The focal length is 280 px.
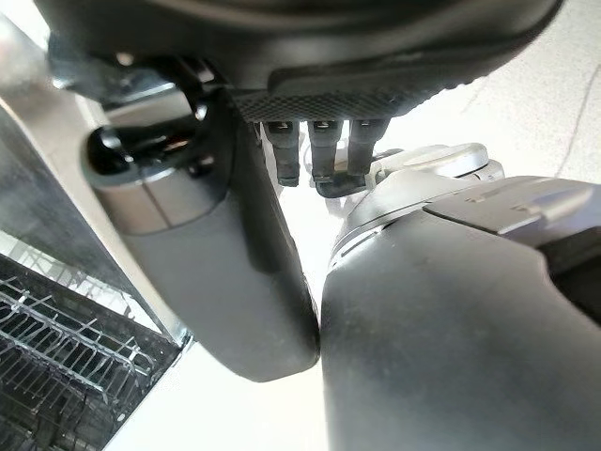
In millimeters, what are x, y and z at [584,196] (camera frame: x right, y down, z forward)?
(93, -13, 93)

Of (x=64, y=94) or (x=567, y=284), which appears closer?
(x=567, y=284)

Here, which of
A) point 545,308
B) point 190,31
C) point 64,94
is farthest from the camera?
point 64,94

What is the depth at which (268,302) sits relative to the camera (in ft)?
0.220

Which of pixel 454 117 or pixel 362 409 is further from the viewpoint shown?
pixel 454 117

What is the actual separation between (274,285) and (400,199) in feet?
0.396

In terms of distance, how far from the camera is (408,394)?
2.50 inches

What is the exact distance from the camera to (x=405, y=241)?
0.104 metres

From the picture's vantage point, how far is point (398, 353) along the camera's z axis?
0.069m

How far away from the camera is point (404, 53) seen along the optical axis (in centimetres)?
4.6

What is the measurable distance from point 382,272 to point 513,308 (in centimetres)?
3.8

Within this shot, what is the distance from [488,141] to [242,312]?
30.08 inches

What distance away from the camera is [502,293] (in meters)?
0.067

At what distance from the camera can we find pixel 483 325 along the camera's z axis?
2.42 inches

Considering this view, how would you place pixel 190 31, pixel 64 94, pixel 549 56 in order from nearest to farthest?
pixel 190 31, pixel 64 94, pixel 549 56

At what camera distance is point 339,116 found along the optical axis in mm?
71

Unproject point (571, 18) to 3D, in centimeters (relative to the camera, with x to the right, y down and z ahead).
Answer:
(56.1, -44.9, 57.0)

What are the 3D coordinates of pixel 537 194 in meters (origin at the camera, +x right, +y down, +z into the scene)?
(0.088, -0.015, 0.105)

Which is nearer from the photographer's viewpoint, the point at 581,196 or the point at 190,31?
the point at 190,31

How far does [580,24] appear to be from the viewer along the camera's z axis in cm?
57.1

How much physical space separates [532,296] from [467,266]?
15mm

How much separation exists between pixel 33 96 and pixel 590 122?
0.927 metres

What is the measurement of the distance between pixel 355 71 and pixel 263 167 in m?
0.025
